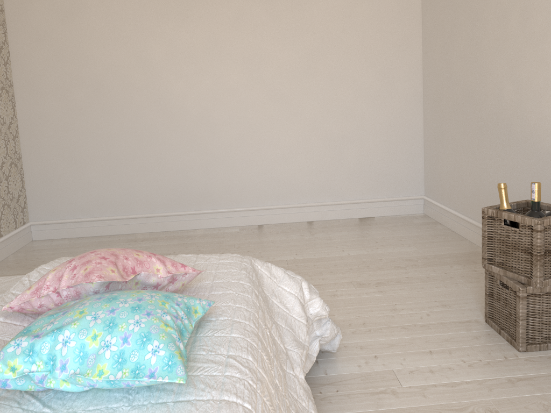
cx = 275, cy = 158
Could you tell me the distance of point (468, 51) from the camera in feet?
10.4

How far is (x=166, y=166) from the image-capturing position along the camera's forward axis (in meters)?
3.94

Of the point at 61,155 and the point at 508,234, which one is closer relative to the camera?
the point at 508,234

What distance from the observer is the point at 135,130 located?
3889 millimetres

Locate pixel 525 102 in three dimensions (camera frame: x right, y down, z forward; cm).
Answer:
(136, -31, 258)

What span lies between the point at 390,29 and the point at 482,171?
1.49 meters

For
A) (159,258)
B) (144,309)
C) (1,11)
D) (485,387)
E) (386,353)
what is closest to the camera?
(144,309)

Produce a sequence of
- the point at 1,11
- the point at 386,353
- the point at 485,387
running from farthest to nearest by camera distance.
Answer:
the point at 1,11 → the point at 386,353 → the point at 485,387

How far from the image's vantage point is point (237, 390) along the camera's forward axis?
0.89 metres

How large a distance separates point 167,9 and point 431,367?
3.17m

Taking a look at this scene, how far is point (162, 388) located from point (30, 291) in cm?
51

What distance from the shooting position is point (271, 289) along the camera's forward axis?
163cm

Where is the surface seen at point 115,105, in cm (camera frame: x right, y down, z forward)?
(-130, -43, 386)

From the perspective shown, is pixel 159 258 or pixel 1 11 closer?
pixel 159 258

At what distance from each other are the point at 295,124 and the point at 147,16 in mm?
1475

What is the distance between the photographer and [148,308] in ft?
3.17

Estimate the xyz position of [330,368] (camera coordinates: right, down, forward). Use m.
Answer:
(0.21, 0.81, 1.83)

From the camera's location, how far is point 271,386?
1.04 meters

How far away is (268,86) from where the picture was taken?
3.93m

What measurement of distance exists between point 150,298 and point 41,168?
330 centimetres

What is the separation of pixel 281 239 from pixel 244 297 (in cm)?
228

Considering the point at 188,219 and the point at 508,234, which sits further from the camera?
the point at 188,219

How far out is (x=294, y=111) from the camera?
3963 mm
